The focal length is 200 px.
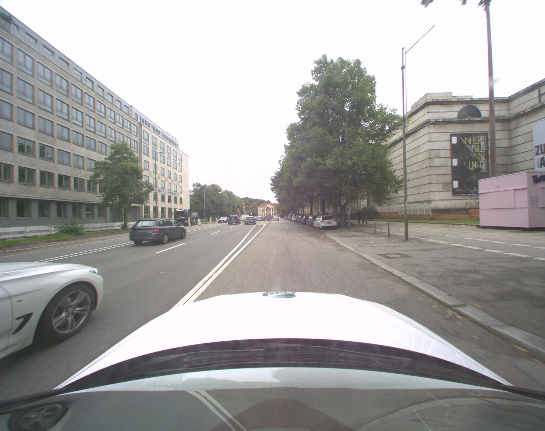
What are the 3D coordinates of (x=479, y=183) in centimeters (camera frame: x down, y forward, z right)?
(-196, 1317, 1315)

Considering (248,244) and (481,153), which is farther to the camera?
(481,153)

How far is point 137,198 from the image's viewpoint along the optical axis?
93.2ft

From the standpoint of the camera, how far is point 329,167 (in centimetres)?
1618

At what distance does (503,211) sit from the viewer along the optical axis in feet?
39.0

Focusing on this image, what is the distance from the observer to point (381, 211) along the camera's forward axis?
38.0 m

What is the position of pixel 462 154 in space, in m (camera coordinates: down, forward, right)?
(-7.64, 26.52, 24.20)

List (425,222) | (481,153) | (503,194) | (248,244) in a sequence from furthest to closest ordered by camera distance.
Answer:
1. (481,153)
2. (425,222)
3. (503,194)
4. (248,244)

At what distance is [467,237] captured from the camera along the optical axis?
9.45 m

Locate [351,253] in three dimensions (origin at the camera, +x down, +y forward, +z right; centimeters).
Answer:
(149, 780, 286)

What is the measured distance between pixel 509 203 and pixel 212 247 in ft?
54.2

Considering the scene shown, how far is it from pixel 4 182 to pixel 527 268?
35222 mm

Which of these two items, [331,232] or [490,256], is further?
[331,232]

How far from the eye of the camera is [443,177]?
26491 mm

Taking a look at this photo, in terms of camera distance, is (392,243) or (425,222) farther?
(425,222)

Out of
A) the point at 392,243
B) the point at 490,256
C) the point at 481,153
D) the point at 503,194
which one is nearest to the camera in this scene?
the point at 490,256

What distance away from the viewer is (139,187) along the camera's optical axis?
28110 mm

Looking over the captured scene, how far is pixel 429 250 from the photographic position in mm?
7262

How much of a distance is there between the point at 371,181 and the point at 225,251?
56.6 feet

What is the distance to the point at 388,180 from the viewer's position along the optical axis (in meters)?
20.8

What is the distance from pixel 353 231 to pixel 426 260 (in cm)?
1000

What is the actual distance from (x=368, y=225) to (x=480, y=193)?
8.96 m

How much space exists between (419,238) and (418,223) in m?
11.3
